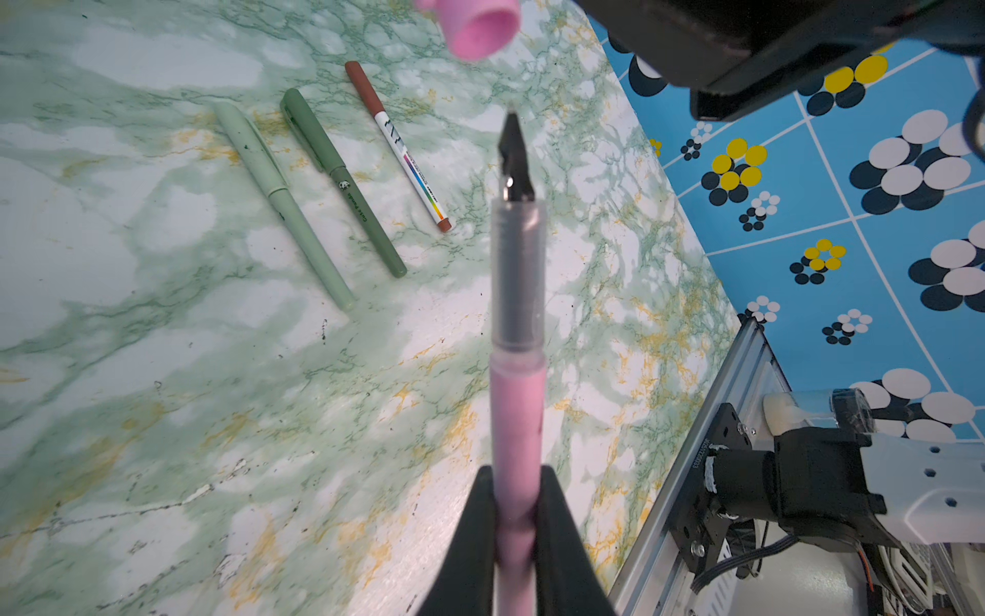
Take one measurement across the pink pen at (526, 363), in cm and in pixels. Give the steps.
Real span ~ 1.1 cm
Edges: (490, 363), (546, 364)
Span in pixels = sqrt((546 - 490)**2 + (364 - 363)**2) = 56 px
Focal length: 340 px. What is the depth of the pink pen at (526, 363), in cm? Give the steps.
Distance = focal length * real span / span in pixels = 340 * 1.1 / 56 = 6.7 cm
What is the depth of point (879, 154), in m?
0.447
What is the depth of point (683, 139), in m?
0.588
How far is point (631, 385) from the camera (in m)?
0.368
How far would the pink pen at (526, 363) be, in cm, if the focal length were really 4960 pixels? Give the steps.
Distance = focal length * real span / span in pixels = 4960 * 1.1 / 56 = 97.4 cm
